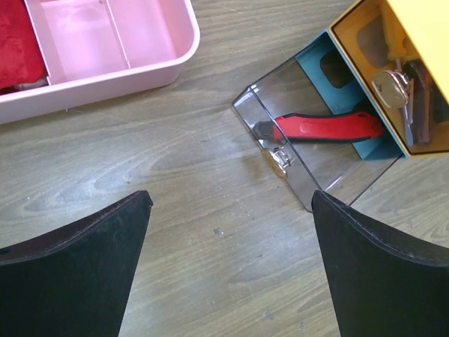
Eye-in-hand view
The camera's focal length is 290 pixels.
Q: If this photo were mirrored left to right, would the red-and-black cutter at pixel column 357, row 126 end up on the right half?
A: no
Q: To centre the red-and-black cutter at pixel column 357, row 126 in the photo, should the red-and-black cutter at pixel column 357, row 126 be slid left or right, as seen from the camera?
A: left
